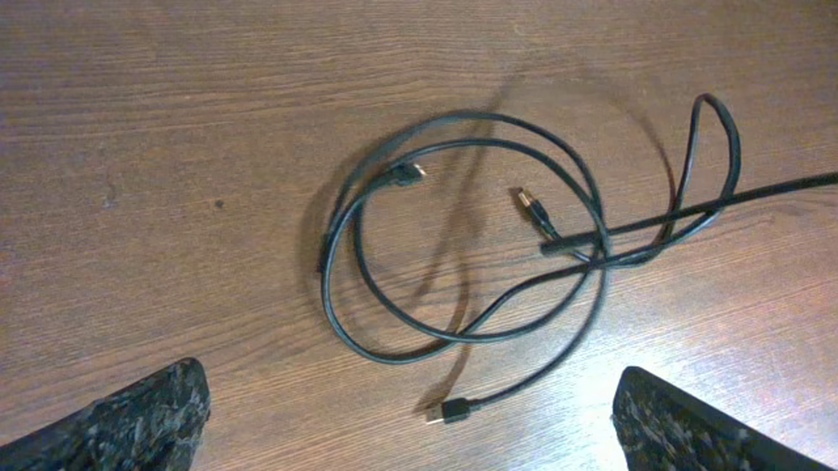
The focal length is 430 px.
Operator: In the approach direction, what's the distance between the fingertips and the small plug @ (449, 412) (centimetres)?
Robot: 15.2 centimetres.
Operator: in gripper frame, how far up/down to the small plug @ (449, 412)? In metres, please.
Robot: Down: 0.182 metres.
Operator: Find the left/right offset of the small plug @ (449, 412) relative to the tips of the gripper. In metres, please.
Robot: Right: 0.022 metres.
